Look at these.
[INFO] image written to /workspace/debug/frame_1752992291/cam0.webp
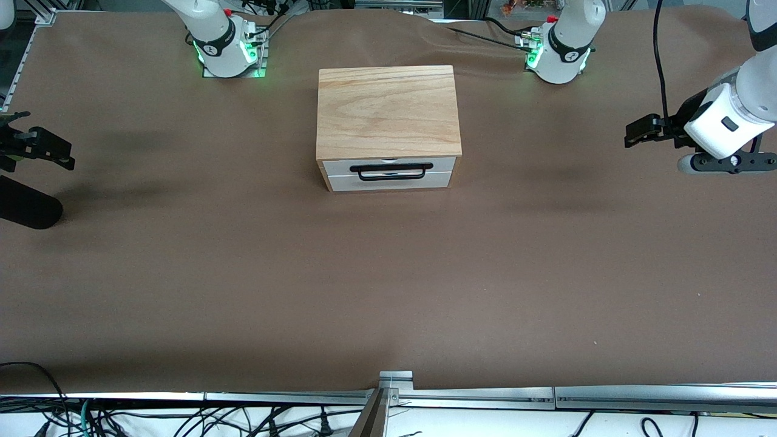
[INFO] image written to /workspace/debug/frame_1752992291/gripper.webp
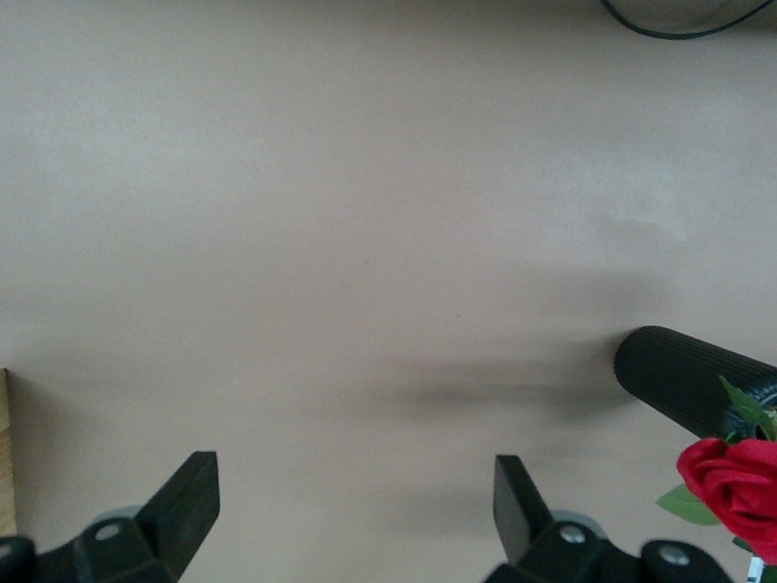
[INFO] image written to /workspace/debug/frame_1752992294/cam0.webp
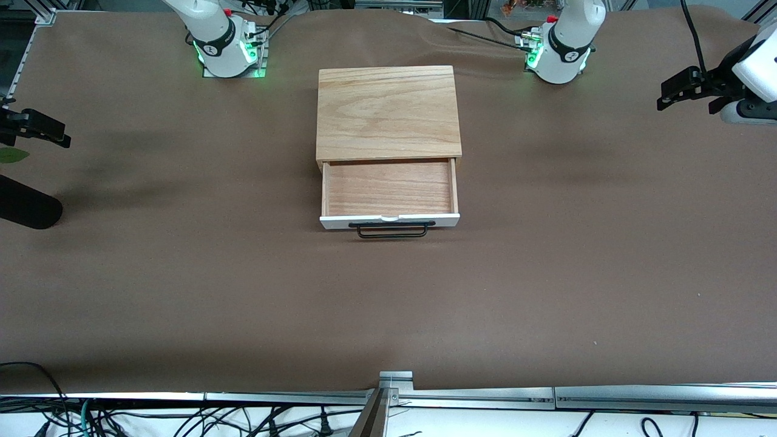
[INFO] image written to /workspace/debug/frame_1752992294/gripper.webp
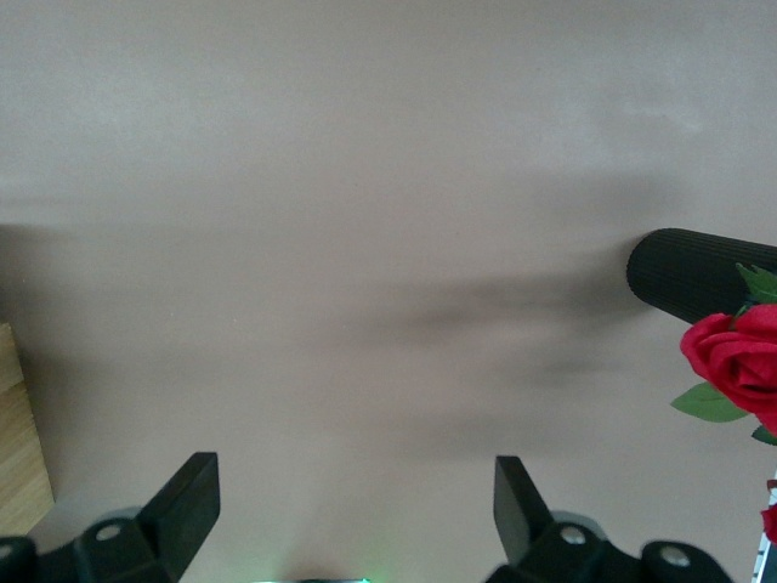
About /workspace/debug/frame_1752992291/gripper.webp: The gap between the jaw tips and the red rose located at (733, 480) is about 217 mm.
